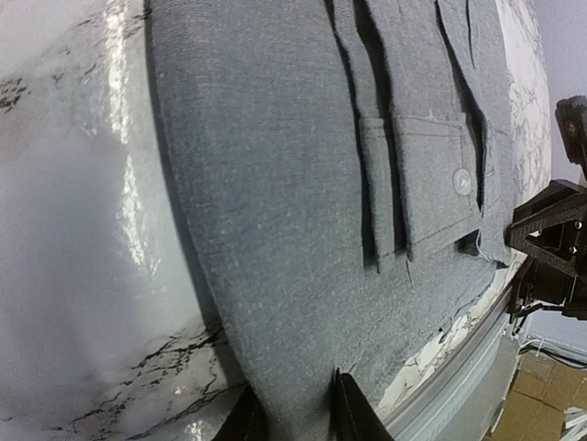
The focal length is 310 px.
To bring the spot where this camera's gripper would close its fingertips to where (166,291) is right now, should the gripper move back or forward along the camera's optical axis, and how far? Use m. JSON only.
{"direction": "back", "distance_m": 0.022}

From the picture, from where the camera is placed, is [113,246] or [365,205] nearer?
[113,246]

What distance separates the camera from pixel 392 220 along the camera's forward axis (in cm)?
10.8

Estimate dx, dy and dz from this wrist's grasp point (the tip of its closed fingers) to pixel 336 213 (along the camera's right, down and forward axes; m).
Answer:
(0.010, -0.057, 0.003)

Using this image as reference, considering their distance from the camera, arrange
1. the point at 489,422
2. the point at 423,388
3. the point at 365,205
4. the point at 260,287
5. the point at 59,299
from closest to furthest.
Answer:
the point at 59,299 → the point at 260,287 → the point at 365,205 → the point at 423,388 → the point at 489,422

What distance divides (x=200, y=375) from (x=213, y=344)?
1.1 centimetres

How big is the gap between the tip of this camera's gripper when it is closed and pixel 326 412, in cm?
1.6

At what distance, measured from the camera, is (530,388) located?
1504 mm

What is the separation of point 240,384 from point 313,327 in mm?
30

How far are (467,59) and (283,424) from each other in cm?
18.5

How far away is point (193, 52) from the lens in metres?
0.060

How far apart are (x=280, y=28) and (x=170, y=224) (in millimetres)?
60

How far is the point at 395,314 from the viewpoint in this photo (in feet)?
0.436

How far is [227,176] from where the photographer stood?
0.231ft

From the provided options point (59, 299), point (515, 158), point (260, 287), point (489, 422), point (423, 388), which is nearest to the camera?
point (59, 299)

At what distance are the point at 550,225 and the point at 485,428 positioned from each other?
24.96 inches

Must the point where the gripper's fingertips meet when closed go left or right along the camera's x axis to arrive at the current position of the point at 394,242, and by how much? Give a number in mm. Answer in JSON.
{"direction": "right", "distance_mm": 35}

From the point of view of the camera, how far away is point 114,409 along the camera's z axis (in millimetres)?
64

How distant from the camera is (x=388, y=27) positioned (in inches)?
3.61

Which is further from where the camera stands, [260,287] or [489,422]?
[489,422]

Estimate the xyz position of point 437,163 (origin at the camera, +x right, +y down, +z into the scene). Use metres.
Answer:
(0.055, -0.025, 0.112)

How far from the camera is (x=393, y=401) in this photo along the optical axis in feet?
0.517

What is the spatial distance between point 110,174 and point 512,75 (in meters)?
0.326

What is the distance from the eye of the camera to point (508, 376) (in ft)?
1.691

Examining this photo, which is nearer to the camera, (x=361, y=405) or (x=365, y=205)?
(x=361, y=405)

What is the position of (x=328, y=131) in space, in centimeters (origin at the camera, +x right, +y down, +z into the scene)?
(0.9, -2.8, 8.9)

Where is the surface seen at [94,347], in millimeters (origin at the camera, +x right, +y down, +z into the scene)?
(-50, 30, 61)
